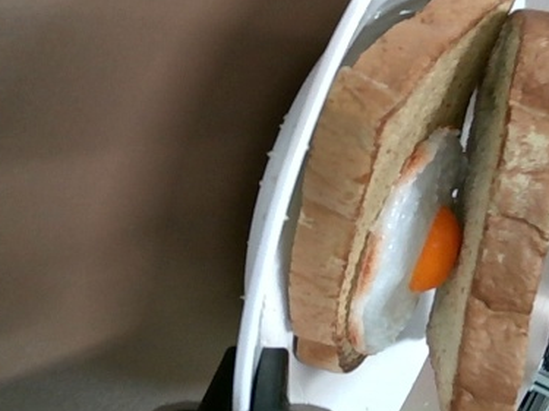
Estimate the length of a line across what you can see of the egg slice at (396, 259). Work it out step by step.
Physical size ≈ 7.3 cm
Opposite edges: (365, 353), (440, 129)
Apparent size = sqrt((440 - 365)^2 + (353 - 129)^2) = 236 px
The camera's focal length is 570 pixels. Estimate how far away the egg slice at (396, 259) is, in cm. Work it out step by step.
Depth = focal length * physical size / apparent size = 570 * 7.3 / 236 = 17.6 cm
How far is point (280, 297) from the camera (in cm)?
16.1
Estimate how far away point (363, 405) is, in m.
0.234
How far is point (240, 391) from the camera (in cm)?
12.3
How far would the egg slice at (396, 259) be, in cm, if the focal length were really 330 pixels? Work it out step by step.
Depth = focal length * physical size / apparent size = 330 * 7.3 / 236 = 10.2 cm
